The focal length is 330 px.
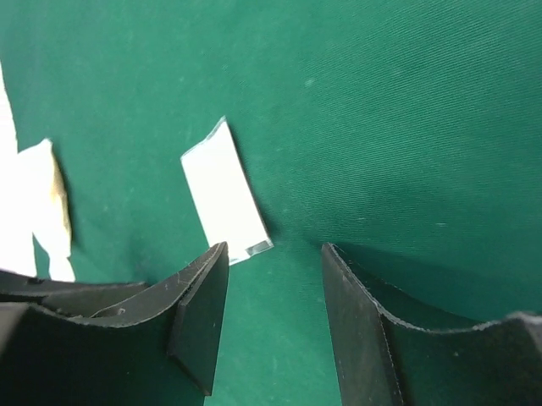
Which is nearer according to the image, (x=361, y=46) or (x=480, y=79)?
(x=480, y=79)

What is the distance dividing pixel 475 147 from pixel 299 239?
8.4 centimetres

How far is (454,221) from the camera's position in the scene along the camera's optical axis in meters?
0.12

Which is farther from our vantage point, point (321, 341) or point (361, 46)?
point (321, 341)

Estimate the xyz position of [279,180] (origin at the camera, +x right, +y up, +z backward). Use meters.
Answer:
(0.001, 0.013, -0.161)

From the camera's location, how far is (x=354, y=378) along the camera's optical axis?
0.09 m

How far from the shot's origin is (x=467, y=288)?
0.384 ft

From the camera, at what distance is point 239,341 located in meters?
0.21

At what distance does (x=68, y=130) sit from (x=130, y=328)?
332 mm

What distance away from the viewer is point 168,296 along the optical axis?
0.273 ft

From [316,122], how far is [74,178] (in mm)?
289

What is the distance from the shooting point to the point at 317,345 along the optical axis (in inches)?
6.67

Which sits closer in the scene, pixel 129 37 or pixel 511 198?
pixel 511 198

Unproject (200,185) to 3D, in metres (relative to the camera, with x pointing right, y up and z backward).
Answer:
(-0.046, 0.014, -0.199)

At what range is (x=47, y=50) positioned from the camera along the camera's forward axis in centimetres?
30.4

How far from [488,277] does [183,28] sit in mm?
187

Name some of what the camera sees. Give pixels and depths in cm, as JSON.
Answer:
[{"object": "packet", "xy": [226, 192], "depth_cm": 18.6}]

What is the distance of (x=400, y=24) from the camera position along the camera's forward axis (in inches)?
4.41
